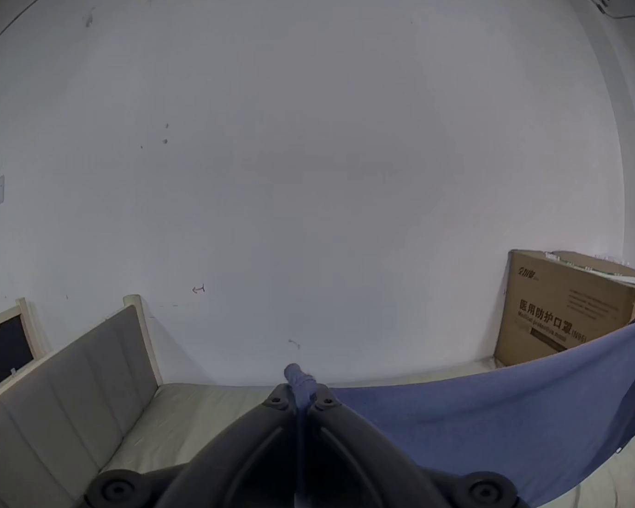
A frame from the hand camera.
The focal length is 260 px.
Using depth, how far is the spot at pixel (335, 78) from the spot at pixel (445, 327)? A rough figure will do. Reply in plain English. As the crow flies, the spot at pixel (335, 78) to the spot at pixel (445, 327) is 104 cm.
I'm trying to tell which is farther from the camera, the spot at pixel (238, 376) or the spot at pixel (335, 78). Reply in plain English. As for the spot at pixel (238, 376) and the spot at pixel (335, 78), the farther away is the spot at pixel (238, 376).
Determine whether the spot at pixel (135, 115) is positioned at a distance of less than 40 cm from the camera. no
